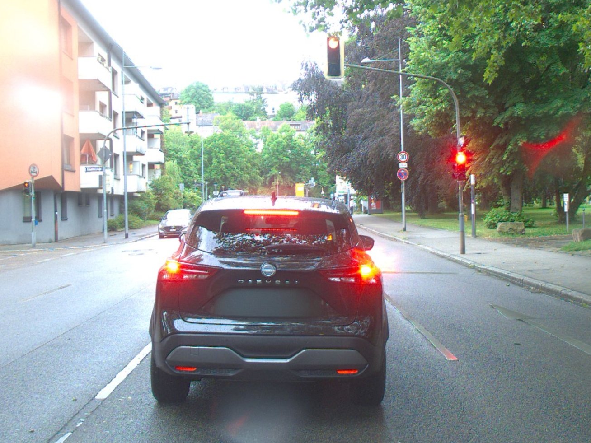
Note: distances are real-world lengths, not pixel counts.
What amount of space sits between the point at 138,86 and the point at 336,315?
51.9m

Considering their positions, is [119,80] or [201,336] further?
[119,80]

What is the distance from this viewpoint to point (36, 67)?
3333cm

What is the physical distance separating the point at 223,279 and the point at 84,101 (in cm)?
4057

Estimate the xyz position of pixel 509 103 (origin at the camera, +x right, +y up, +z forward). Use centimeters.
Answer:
(972, 512, 3289)

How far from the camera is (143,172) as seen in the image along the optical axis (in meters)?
64.0

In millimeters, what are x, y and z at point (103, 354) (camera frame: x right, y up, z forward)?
(-2019, -1328, 7715)

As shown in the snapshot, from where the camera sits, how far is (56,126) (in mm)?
34121

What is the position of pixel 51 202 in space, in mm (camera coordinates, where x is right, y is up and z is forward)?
(-11649, 876, 34904)

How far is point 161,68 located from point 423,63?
14.3 m

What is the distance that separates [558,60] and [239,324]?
29.2 m

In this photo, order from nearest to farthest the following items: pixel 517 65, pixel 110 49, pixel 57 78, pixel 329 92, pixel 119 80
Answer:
pixel 517 65, pixel 57 78, pixel 110 49, pixel 119 80, pixel 329 92

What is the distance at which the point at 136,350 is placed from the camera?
786 centimetres

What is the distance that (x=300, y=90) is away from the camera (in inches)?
2512

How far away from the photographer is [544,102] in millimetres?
33194

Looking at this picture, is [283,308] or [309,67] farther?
[309,67]

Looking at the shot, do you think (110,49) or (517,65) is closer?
(517,65)

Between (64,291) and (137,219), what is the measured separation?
3800 centimetres

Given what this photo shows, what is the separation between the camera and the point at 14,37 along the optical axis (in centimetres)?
3324

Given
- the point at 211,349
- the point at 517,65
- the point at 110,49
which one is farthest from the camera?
the point at 110,49

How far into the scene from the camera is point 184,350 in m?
5.10

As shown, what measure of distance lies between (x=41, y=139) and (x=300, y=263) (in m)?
30.8

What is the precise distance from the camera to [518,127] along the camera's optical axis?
33.2 metres
